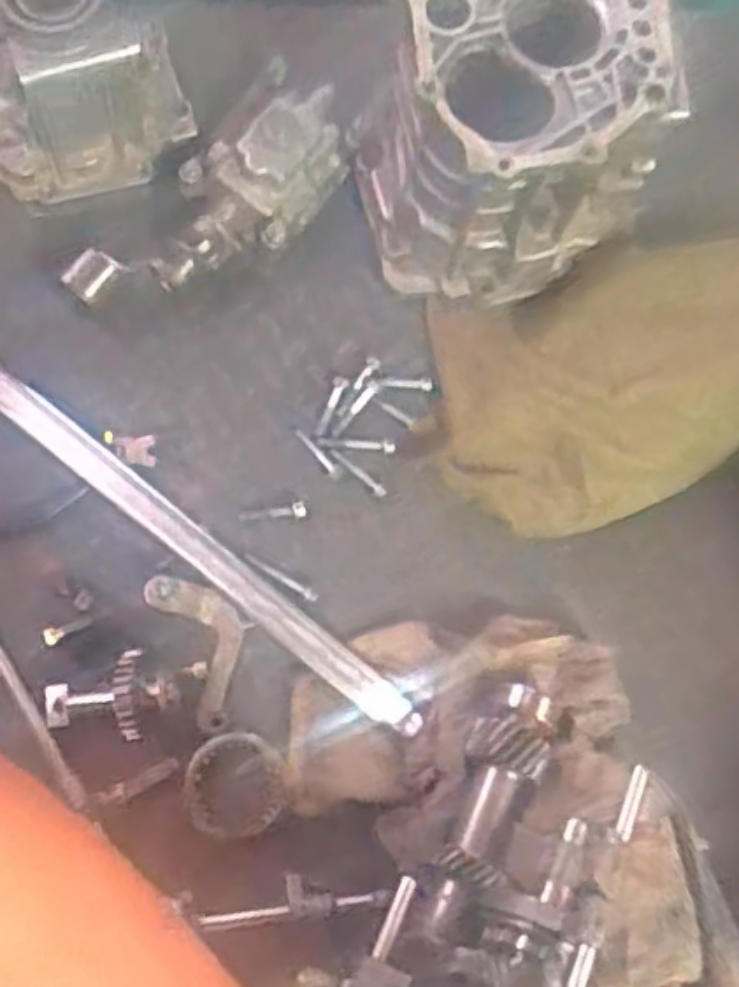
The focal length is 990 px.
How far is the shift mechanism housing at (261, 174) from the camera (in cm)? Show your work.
Edges: (333, 85), (160, 286)
Actual size ≈ 20.4 cm
Apparent size = √((333 - 160)² + (286 - 85)²) = 265 px
Depth = focal length · actual size / apparent size = 990 · 20.4 / 265 = 76.2 cm
